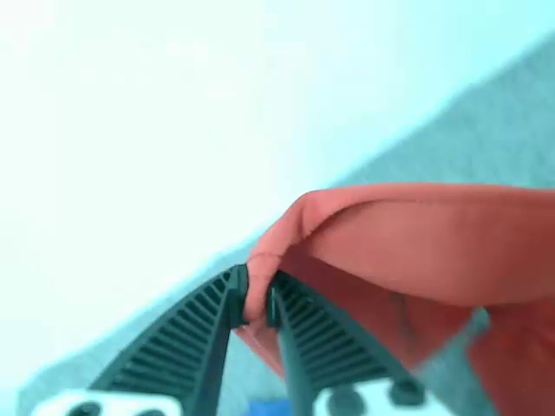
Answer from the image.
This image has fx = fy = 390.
depth of the spot at pixel (187, 185) = 50.2 cm
the spot at pixel (511, 37) depth estimate = 52.0 cm
the spot at pixel (226, 28) depth estimate = 41.4 cm
d_depth(the spot at pixel (58, 278), the spot at pixel (212, 69)) = 8.8 cm
measured depth of the spot at pixel (267, 127) = 49.5 cm
the spot at pixel (521, 48) z-depth = 53.1 cm
the spot at pixel (58, 278) distance from the spot at pixel (521, 48) = 69.6 cm
